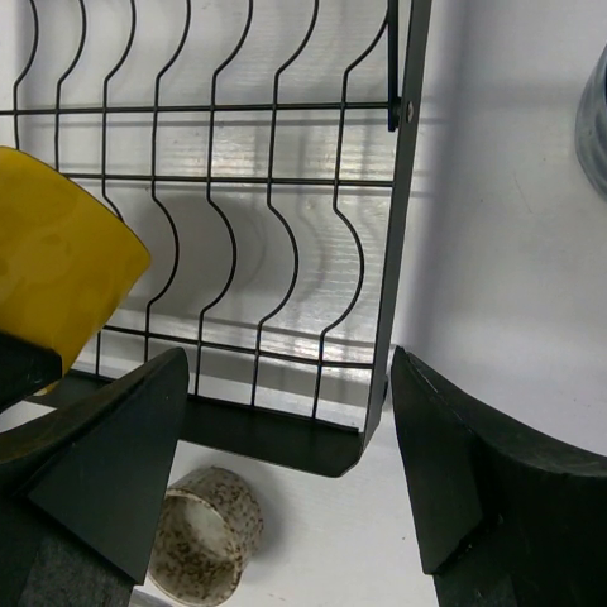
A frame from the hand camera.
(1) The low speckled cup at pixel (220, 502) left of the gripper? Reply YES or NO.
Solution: YES
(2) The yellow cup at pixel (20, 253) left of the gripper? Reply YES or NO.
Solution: YES
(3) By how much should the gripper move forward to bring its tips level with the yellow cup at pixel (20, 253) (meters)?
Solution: 0.055 meters
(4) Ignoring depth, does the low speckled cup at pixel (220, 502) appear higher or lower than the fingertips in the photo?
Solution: lower
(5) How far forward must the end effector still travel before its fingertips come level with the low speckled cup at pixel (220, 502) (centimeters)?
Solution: 1.0 centimeters
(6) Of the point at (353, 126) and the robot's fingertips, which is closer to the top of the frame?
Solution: the point at (353, 126)
